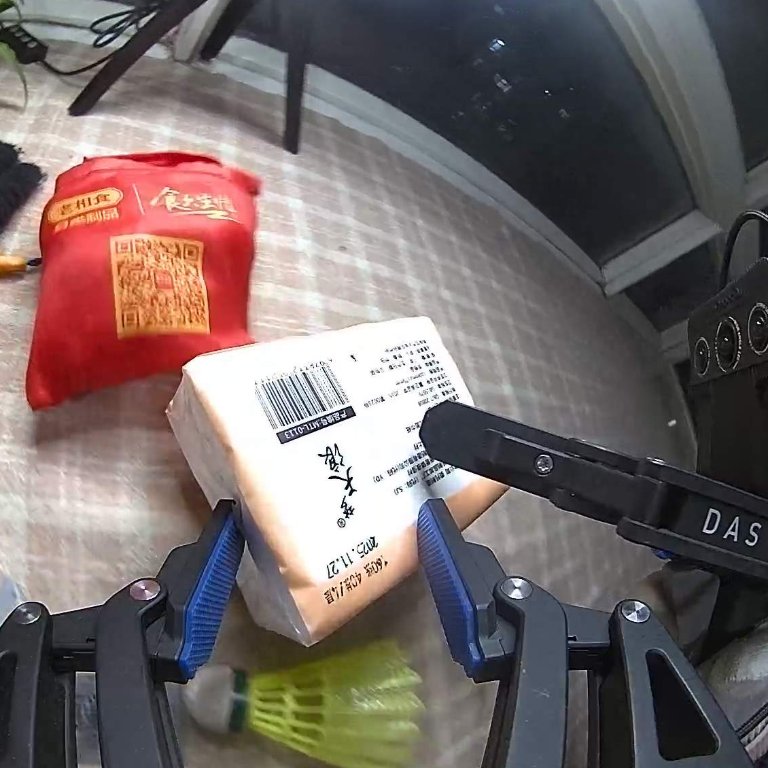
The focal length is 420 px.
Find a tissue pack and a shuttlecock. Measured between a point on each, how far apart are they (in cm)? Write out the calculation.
Tissue pack: at (342, 451), depth ≈ 12.0 cm
Shuttlecock: at (321, 703), depth ≈ 12.0 cm
Offset in the image plane ≈ 9.2 cm
Depth offset = 12.0 - 12.0 = 0.0 cm
Total distance = √(offset in the image plane² + depth offset²) = √(9.2² + 0.0²) = 9.2 cm
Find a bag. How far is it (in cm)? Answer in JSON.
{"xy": [141, 295], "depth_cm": 13.2}
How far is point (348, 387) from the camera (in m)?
0.128
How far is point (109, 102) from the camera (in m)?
0.200
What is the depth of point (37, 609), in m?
0.062
